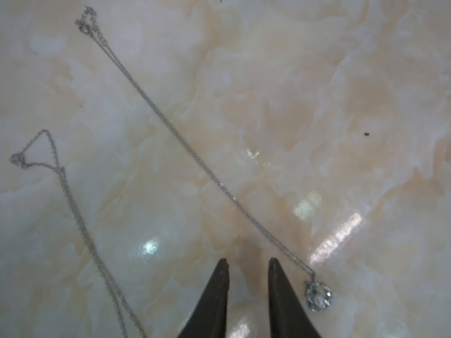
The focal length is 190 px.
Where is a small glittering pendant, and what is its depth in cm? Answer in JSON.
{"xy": [318, 291], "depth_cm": 10.7}
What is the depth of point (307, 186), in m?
0.112
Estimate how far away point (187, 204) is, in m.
0.115
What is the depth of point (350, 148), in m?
0.113
